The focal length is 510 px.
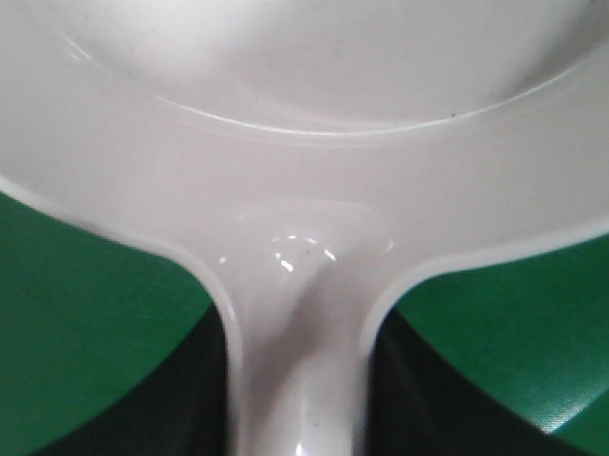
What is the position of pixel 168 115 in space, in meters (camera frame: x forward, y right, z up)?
(0.160, -0.043, 0.036)

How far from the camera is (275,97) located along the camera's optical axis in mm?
161

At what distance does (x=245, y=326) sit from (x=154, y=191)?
0.126 ft

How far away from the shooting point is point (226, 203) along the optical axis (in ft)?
0.394

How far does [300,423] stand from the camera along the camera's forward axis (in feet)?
0.403

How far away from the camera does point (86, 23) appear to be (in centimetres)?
11.8

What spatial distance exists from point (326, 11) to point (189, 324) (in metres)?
0.153

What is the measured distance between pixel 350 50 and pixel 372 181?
0.032 meters

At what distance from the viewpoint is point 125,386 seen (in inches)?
9.70

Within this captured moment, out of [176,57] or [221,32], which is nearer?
[221,32]

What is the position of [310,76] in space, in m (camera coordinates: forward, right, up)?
(0.135, 0.002, 0.041)

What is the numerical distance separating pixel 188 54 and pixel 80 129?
53mm

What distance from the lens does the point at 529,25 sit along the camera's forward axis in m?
0.112

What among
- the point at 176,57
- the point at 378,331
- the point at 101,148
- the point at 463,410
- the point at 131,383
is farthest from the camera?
the point at 131,383

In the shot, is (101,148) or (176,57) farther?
(176,57)

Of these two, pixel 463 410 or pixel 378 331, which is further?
pixel 378 331

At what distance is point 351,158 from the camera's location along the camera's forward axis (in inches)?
5.98

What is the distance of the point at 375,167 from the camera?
13.9 cm

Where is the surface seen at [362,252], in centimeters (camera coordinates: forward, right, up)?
(10.8, 1.2, -0.5)

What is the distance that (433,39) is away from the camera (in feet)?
0.383

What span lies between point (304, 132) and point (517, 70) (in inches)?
2.62

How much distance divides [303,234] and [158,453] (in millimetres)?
60

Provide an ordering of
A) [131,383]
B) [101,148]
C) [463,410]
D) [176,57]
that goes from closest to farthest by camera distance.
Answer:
1. [463,410]
2. [101,148]
3. [176,57]
4. [131,383]
